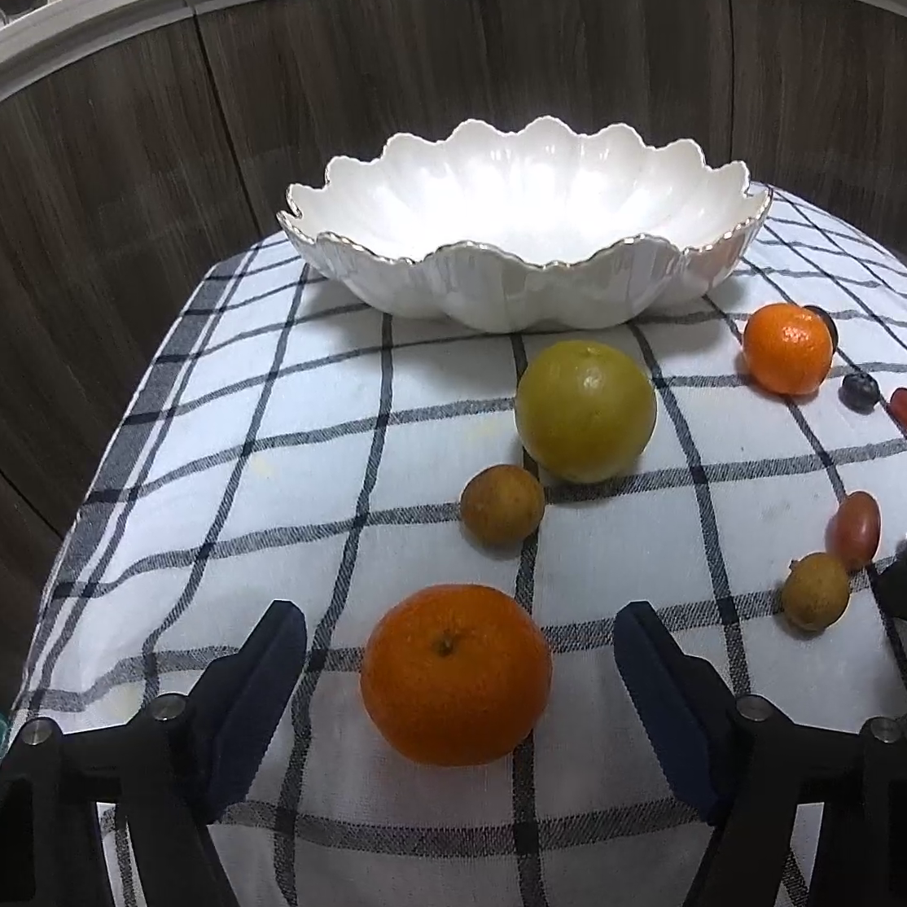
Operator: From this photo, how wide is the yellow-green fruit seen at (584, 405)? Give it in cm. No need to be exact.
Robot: around 4cm
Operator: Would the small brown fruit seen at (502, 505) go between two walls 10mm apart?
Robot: no
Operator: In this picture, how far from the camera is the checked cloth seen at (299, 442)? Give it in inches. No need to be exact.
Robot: around 8in
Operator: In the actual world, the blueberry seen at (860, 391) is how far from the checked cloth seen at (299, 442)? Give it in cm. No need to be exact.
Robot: around 25cm
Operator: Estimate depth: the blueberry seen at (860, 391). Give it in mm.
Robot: around 169mm
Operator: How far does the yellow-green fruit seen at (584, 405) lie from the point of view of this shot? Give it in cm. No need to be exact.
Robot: around 14cm
